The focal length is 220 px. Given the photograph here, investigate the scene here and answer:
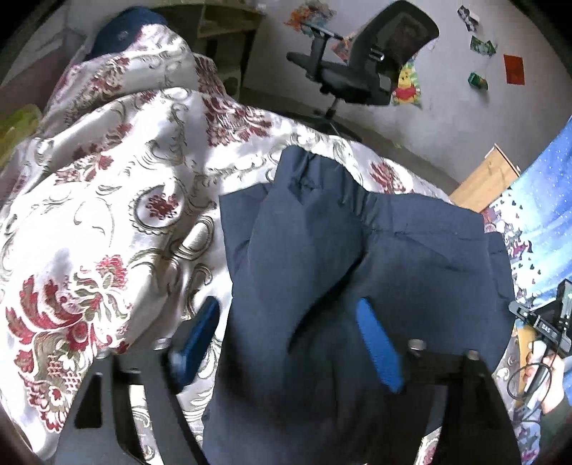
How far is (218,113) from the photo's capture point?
369mm

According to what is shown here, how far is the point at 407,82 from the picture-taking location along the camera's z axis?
4.111ft

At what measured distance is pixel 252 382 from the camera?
3.90 inches

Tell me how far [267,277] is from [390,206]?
148mm

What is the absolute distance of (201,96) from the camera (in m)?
0.338

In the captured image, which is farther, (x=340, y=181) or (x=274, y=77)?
(x=274, y=77)

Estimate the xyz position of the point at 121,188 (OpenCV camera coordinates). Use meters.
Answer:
(-0.179, -0.057, 0.182)

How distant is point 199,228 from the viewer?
24.3 cm

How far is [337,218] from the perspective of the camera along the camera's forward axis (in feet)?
0.517

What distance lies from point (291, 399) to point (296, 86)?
1918 mm

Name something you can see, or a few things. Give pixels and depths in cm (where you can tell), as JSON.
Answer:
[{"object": "wooden board", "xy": [483, 182]}, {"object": "black office chair", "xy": [361, 72], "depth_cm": 67.8}, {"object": "blue patterned cloth", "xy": [543, 215]}, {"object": "dark navy garment", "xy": [393, 258], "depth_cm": 15.8}]

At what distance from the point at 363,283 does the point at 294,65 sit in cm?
181.8

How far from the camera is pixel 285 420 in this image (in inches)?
3.67

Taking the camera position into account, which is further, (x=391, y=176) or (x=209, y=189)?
(x=391, y=176)

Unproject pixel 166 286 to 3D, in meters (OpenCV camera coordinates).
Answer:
(-0.116, 0.043, 0.185)

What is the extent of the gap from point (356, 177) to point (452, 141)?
2.145 metres

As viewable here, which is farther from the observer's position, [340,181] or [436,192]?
[436,192]

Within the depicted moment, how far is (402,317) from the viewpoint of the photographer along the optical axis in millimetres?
139
